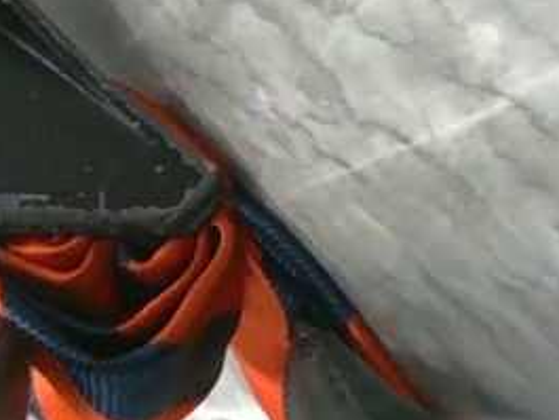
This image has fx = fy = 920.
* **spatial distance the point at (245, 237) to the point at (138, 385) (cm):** 3.0
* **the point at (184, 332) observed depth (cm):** 13.6
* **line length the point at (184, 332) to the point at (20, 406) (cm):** 2.7
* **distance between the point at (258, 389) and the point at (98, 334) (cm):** 3.8
